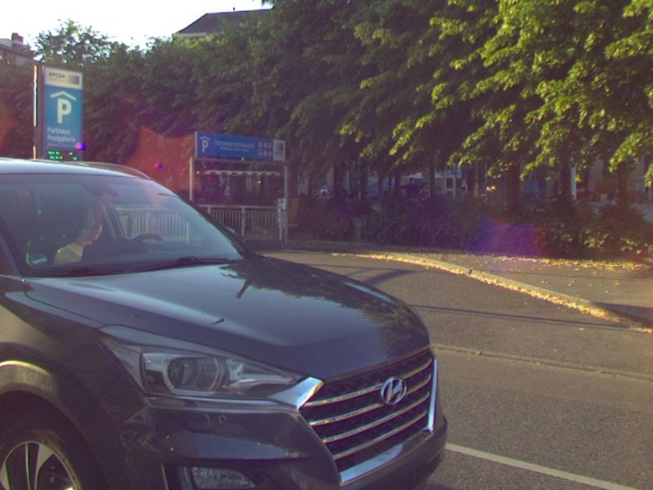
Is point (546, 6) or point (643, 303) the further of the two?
point (546, 6)

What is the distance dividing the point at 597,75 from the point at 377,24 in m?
5.91

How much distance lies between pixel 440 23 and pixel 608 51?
4.13m

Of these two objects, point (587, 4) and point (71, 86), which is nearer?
point (587, 4)

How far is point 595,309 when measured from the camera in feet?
33.8

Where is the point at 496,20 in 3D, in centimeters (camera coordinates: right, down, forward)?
(365, -476, 1608)

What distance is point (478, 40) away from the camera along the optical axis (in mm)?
16654

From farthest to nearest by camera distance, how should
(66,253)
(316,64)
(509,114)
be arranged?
(316,64)
(509,114)
(66,253)

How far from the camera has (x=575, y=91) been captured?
1441cm

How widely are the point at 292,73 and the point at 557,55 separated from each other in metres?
8.07

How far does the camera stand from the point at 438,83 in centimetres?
1697

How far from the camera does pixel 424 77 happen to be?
18.3m

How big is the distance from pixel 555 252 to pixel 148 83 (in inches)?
674

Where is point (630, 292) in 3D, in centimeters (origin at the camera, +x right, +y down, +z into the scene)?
(439, 63, 1142)

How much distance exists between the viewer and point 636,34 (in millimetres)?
15220

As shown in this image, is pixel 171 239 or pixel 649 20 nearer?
pixel 171 239

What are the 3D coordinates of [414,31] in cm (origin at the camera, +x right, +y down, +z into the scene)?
(217, -519, 1825)

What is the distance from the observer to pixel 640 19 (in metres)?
13.8

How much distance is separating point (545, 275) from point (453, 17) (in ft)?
22.5

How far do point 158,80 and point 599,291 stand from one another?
2059cm

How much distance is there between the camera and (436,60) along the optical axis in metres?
17.4

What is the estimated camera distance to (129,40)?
30.0m

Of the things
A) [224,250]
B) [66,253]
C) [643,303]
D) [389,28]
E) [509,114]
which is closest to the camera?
[224,250]
